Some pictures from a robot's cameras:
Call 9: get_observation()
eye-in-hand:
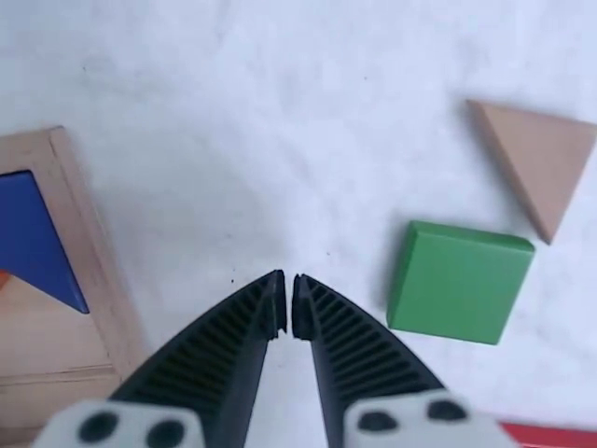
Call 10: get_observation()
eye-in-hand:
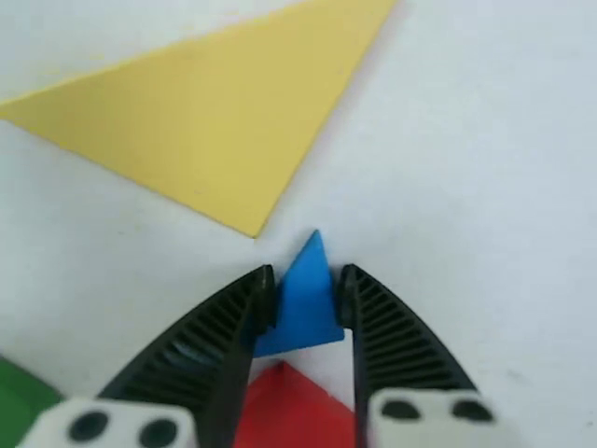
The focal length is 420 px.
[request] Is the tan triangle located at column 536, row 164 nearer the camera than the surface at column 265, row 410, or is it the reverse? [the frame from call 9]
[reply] The tan triangle located at column 536, row 164
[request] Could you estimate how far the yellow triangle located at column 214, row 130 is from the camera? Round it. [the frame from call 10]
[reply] Approximately 0.10 meters
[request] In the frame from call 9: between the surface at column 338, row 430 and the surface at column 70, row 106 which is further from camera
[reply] The surface at column 70, row 106
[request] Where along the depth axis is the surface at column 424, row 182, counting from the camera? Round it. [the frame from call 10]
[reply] Approximately 0.11 meters
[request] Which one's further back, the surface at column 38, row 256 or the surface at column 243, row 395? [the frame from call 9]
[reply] The surface at column 38, row 256
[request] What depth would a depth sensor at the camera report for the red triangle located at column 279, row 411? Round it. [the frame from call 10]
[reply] Approximately 0.13 meters
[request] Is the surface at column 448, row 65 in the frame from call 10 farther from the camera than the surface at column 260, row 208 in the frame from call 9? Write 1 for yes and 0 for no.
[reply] 0
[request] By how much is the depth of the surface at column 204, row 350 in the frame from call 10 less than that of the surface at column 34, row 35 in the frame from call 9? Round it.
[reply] 0.02 meters
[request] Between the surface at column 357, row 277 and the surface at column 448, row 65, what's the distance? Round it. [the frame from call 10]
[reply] Approximately 0.06 meters
